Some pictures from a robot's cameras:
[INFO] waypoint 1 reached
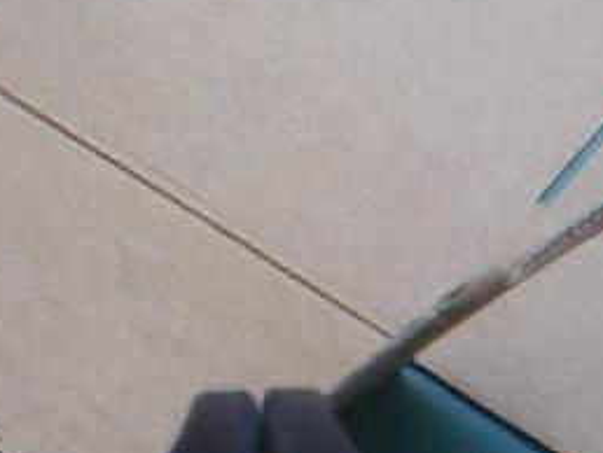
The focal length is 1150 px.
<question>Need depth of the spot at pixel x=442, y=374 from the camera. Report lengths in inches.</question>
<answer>11.2</answer>
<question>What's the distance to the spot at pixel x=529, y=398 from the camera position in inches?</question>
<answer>11.1</answer>
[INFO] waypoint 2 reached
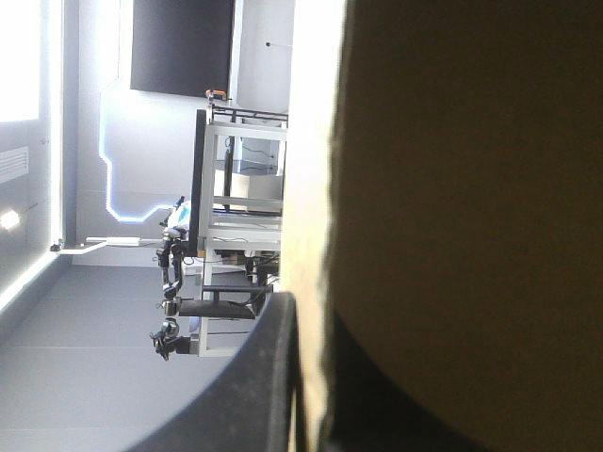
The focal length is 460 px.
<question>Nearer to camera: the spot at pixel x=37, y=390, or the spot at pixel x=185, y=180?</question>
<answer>spot at pixel x=37, y=390</answer>
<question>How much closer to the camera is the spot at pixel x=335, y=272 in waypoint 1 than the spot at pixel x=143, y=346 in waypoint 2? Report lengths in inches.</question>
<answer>131.3</answer>
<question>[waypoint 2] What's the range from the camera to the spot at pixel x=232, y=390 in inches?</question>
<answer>2.9</answer>
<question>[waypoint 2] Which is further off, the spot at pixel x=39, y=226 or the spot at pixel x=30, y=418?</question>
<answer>spot at pixel x=39, y=226</answer>
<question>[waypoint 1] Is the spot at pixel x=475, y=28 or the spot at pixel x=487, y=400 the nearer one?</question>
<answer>spot at pixel x=487, y=400</answer>
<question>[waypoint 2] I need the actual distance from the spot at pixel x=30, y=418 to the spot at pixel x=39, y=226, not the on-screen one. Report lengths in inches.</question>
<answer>71.7</answer>
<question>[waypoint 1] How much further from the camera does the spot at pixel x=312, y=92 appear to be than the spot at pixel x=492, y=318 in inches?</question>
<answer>1.8</answer>
